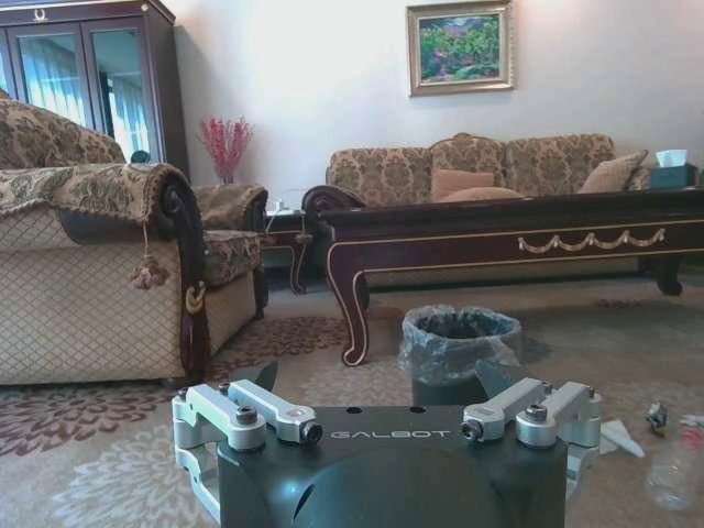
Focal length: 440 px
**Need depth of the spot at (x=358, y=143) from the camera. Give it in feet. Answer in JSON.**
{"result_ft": 11.1}

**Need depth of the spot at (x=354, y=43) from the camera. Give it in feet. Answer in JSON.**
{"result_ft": 10.8}

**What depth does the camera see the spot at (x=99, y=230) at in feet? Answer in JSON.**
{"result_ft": 3.7}

